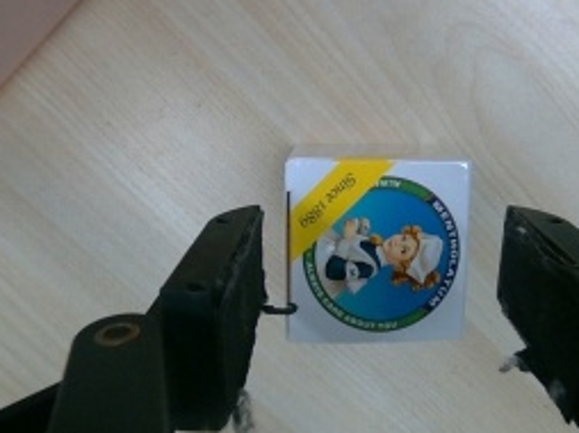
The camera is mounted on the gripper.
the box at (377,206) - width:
43 millimetres.
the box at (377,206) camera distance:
116 millimetres.
